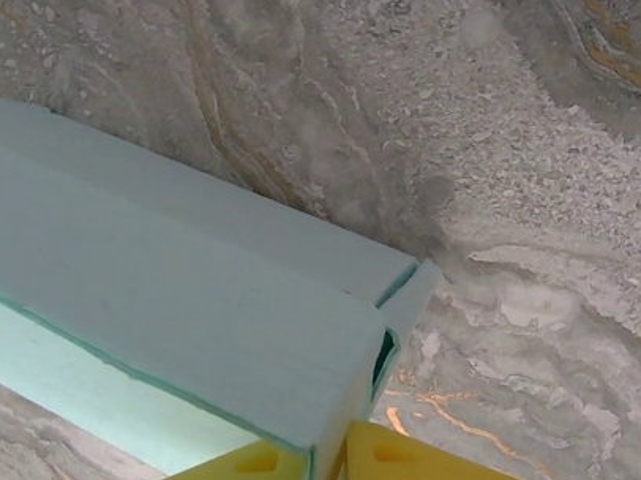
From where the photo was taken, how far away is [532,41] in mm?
196

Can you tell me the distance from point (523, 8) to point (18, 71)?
7.12 inches

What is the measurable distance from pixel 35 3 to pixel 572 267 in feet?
0.692

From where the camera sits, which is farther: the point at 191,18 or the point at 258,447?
the point at 191,18

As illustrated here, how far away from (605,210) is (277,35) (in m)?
0.123

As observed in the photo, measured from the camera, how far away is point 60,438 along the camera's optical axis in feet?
0.786

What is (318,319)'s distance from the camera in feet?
0.337

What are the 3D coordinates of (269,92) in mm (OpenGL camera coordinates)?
(-18, 51, -211)

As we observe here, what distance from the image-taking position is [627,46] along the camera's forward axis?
19.1cm

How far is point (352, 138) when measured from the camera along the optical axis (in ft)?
0.684

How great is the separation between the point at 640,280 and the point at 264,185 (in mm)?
128

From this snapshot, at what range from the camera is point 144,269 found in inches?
4.21

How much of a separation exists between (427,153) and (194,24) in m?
0.093

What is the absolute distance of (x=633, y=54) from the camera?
0.626 ft

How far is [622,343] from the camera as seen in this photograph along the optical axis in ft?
0.659

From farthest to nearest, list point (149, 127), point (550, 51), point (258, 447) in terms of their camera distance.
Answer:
point (149, 127)
point (550, 51)
point (258, 447)

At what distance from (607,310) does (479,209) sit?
0.172 feet

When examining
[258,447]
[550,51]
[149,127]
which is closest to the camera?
[258,447]

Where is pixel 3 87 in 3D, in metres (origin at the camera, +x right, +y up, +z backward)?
(-0.119, 0.057, -0.228)

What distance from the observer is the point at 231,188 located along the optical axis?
0.207 meters

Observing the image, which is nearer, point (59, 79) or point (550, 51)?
point (550, 51)

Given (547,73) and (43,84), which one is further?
(43,84)

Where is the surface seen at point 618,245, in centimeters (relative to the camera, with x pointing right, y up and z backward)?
(9.6, -0.2, -19.8)
